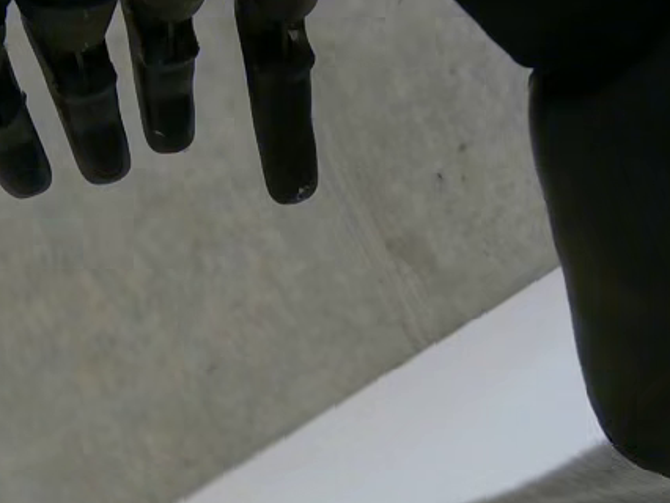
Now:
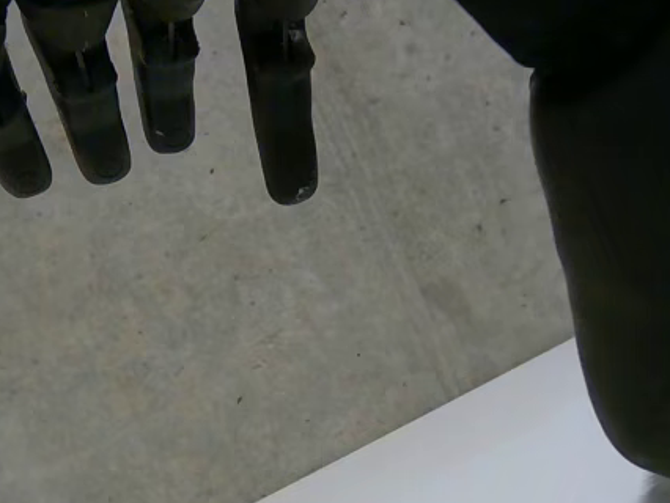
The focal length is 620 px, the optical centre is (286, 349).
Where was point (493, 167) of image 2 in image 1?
[451, 113]
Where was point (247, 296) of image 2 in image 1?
[210, 262]
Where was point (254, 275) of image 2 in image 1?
[215, 240]
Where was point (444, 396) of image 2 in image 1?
[413, 349]
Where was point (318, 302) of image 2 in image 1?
[283, 263]
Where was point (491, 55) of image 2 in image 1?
out of view
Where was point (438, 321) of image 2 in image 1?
[403, 274]
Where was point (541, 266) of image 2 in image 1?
[502, 212]
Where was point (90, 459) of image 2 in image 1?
[61, 441]
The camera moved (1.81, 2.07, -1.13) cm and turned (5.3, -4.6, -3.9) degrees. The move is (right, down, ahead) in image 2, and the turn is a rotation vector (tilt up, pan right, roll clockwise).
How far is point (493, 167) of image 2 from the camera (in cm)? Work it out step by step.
Match in image 1: (451, 113)
Lens distortion: small
With the camera's turn undone = (451, 113) rotated by (-5.3, 4.6, 3.9) degrees = (514, 185)
Parallax in x = 514 - 493 = 21 px
Pixels from centre = 514 - 286 = 228 px
Depth = (focal length · move right - pixels from centre · move ahead) / parallax = (620 · 1.81 - 228 · (-1.13)) / 21 = (1122.2 - (-257.64)) / 21 = 1379.84 / 21 = 65.7 cm
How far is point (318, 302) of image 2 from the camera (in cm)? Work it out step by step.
Match in image 1: (283, 263)
Lens distortion: small
With the camera's turn undone = (283, 263) rotated by (-5.3, 4.6, 3.9) degrees = (337, 322)
Parallax in y = 322 - 302 = 20 px
Pixels from centre = 322 - 349 = -27 px
Depth = (focal length · move down - pixels from centre · move ahead) / parallax = (620 · 2.07 - (-27) · (-1.13)) / 20 = (1283.4 - 30.51) / 20 = 1252.89 / 20 = 62.6 cm
